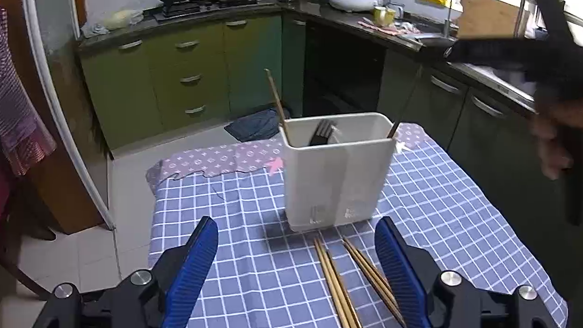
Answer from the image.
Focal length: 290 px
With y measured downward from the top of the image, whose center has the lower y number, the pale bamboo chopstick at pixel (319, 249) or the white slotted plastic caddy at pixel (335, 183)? the white slotted plastic caddy
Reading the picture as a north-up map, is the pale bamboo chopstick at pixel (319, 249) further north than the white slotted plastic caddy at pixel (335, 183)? no
